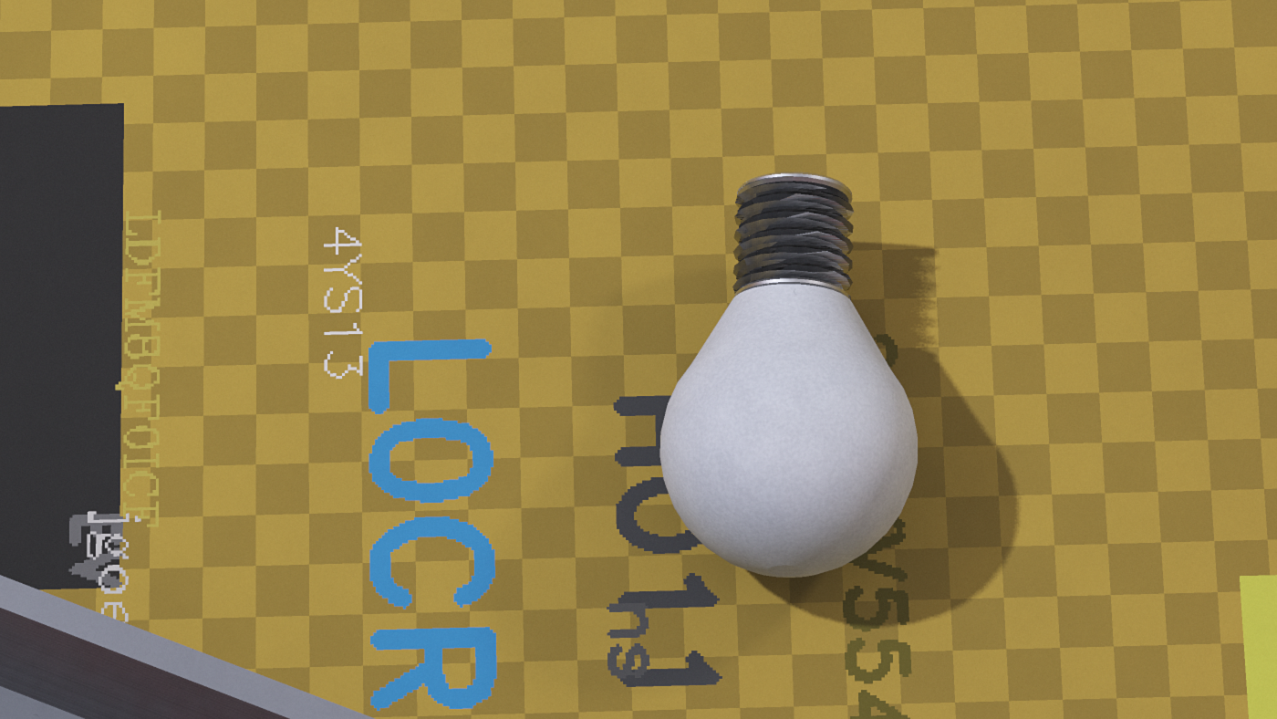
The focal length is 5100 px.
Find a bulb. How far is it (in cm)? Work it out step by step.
Location: (790, 398)
Edge pixels: (667, 408), (878, 349)
Span in the image = √((878 − 667)² + (408 − 349)²) = 219 px
Actual span ≈ 4.6 cm
Distance = focal length × actual span / span in the image = 5100 × 4.6 / 219 = 107.1 cm
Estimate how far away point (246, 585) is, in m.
1.103
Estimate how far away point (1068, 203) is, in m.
1.130
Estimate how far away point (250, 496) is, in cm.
110.9
